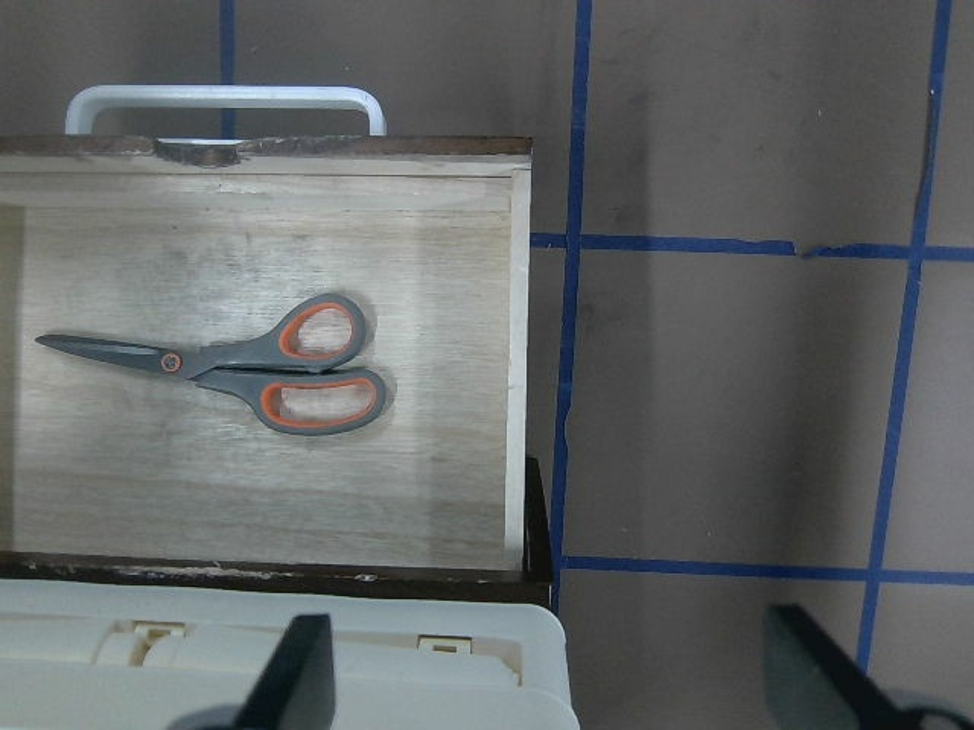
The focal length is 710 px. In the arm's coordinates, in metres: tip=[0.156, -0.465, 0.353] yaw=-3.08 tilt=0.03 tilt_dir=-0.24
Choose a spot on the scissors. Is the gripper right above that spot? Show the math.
Scissors: pixel (279, 371)
Where the gripper would land: (529, 449)
Error right in the picture ≈ -0.137 m
Error up in the picture ≈ 0.037 m
Picture right, in the arm's axes = (cos(yaw), sin(yaw)) = (cos(-3.08), sin(-3.08)) = (-0.998, -0.062)
Picture up, in the arm's axes = (-sin(yaw), cos(yaw)) = (0.062, -0.998)
Move = error right * picture right + error up * picture up = -0.137 * (-0.998, -0.062) + 0.037 * (0.062, -0.998) = (0.139, -0.028) m
Goal = tip + move = (0.156, -0.465) + (0.139, -0.028) = (0.295, -0.493) m
Length of the move = sqrt(0.139^2 + (-0.028)^2) = 0.142 m
Lined up (within 0.02 m)? 0.142 >= 0.02, so no
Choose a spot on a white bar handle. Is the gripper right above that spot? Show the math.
White bar handle: pixel (93, 99)
Where the gripper would land: (529, 449)
Error right in the picture ≈ -0.218 m
Error up in the picture ≈ 0.180 m
Picture right, in the arm's axes = (cos(yaw), sin(yaw)) = (cos(-3.08), sin(-3.08)) = (-0.998, -0.062)
Picture up, in the arm's axes = (-sin(yaw), cos(yaw)) = (0.062, -0.998)
Move = error right * picture right + error up * picture up = -0.218 * (-0.998, -0.062) + 0.180 * (0.062, -0.998) = (0.229, -0.166) m
Goal = tip + move = (0.156, -0.465) + (0.229, -0.166) = (0.385, -0.631) m
Length of the move = sqrt(0.229^2 + (-0.166)^2) = 0.283 m
Lined up (within 0.02 m)? 0.283 >= 0.02, so no
